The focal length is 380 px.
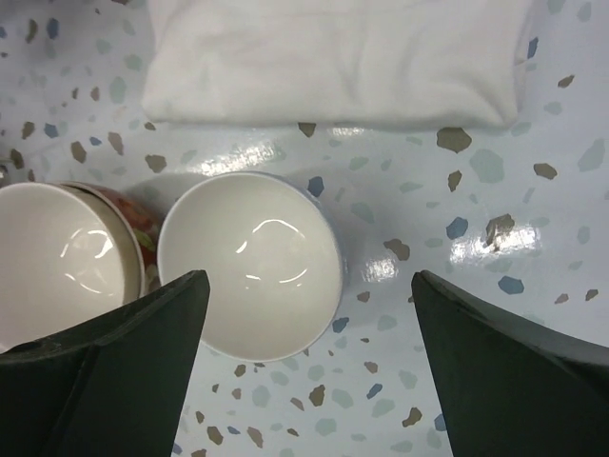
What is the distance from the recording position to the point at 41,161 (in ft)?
1.078

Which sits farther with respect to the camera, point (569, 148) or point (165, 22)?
point (165, 22)

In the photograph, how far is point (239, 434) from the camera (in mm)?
326

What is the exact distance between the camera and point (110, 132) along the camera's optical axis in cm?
30.4

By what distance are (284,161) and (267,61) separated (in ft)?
0.220

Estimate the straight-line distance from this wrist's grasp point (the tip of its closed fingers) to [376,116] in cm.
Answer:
12.3

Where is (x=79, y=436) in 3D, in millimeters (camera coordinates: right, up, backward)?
(-45, -39, -71)

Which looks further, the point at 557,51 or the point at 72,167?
the point at 72,167

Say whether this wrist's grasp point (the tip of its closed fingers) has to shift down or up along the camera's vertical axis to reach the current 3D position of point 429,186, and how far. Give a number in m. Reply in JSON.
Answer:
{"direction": "up", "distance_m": 0.050}

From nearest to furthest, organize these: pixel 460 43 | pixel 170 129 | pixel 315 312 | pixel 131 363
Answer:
pixel 131 363 < pixel 460 43 < pixel 315 312 < pixel 170 129

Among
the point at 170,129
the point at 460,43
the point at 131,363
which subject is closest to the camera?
the point at 131,363

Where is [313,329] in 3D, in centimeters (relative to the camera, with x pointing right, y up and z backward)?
(0.1, -5.8, -22.6)

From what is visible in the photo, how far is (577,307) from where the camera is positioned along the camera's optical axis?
0.236 m

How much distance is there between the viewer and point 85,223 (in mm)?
282

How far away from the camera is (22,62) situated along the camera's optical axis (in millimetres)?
314

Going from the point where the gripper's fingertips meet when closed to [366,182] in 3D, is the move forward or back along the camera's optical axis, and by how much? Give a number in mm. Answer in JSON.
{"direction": "forward", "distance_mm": 108}

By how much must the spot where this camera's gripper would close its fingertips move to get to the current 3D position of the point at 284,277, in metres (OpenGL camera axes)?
(-0.020, -0.015, -0.137)

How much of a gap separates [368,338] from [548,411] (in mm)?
218

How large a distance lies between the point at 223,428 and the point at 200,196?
0.221 m

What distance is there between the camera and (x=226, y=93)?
0.798 ft

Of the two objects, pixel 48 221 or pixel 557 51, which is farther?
pixel 48 221

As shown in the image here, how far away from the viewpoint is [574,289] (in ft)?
0.771

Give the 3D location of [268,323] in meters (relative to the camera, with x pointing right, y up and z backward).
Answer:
(-0.031, -0.063, -0.267)

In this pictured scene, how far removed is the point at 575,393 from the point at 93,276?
327mm

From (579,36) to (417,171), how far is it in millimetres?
115

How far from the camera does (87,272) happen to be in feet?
0.977

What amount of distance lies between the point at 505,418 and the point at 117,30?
0.343 m
